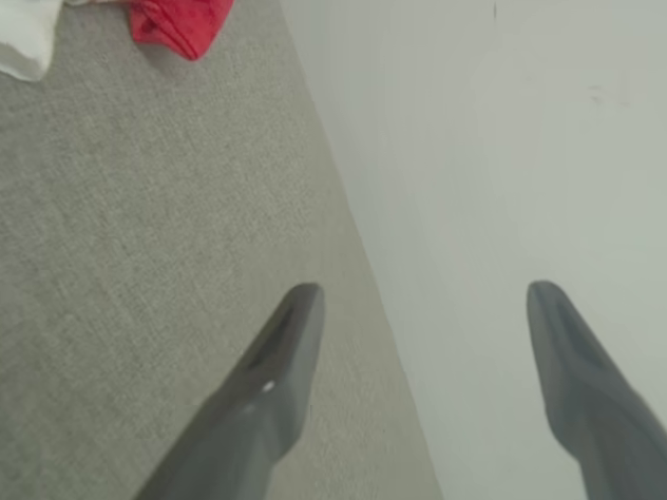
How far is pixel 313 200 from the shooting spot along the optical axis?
360 millimetres

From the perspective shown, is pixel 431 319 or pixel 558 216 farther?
pixel 431 319

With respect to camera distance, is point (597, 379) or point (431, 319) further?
point (431, 319)

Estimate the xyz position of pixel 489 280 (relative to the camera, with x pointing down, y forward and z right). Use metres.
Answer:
(0.039, 0.644, 0.200)

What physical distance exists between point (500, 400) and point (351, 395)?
454 millimetres

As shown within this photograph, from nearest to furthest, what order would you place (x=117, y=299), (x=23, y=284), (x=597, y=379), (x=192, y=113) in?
(x=597, y=379), (x=23, y=284), (x=117, y=299), (x=192, y=113)

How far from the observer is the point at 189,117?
0.25 m

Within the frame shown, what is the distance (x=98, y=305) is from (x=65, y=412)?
0.116ft

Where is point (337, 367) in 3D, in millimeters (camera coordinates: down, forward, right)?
(76, 335, 3)

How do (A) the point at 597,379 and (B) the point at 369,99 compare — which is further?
(B) the point at 369,99

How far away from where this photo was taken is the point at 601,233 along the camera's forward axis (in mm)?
578

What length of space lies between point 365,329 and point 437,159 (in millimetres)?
282

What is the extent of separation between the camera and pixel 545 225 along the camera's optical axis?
0.59 m

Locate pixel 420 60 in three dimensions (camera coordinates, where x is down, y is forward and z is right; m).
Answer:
(-0.208, 0.559, 0.094)

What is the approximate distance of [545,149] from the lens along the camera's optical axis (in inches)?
21.95

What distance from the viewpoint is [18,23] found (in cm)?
17.0

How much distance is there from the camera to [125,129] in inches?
8.36

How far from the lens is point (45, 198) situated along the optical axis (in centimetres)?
17.8

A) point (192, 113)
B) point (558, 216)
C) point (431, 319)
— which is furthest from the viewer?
point (431, 319)

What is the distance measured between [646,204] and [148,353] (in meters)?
0.56

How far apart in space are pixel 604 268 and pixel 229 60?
51.0 cm

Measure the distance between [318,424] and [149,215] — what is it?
0.15 metres

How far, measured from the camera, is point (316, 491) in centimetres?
28.2
